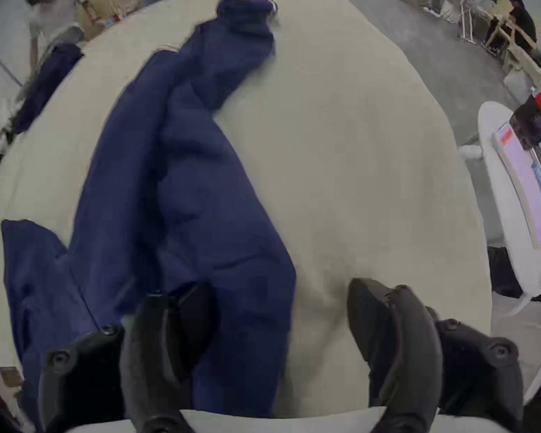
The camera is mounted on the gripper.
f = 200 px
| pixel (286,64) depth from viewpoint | 0.136 meters |
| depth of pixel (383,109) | 0.118 meters |
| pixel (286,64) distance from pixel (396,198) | 0.141 meters |
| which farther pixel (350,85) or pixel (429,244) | pixel (350,85) |
